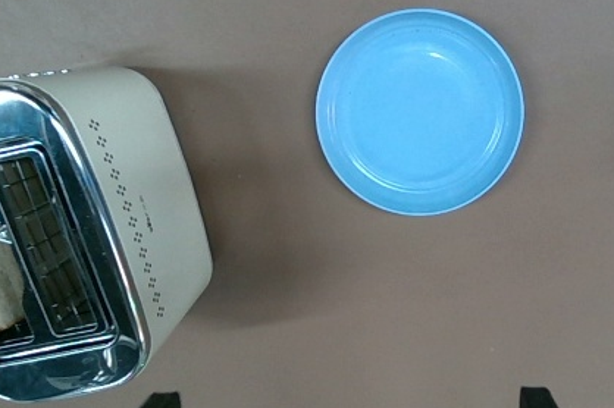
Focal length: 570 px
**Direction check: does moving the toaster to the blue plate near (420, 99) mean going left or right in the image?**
Right

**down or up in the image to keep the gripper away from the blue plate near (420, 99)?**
Down

